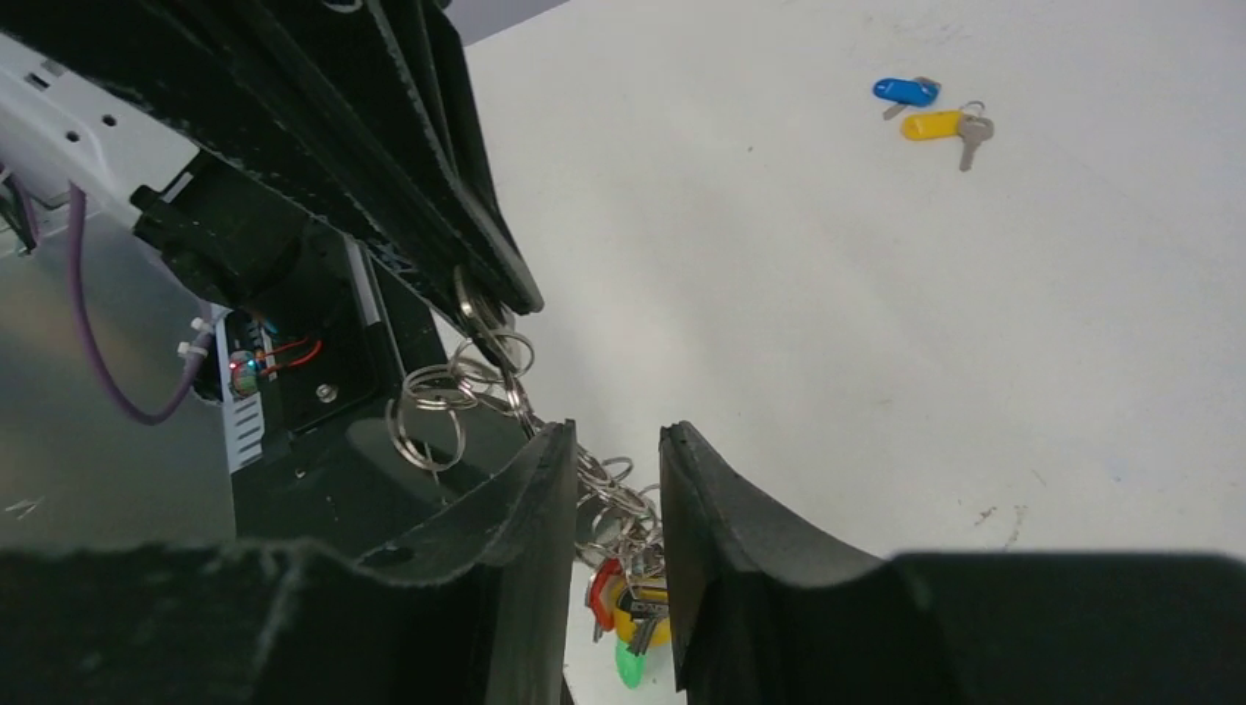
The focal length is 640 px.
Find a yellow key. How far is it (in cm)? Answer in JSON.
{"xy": [935, 124], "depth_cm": 46.5}
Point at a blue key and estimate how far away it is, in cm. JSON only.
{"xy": [902, 91], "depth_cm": 48.7}
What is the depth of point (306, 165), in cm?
11.7
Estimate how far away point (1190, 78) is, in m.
0.45
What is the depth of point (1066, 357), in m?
0.36
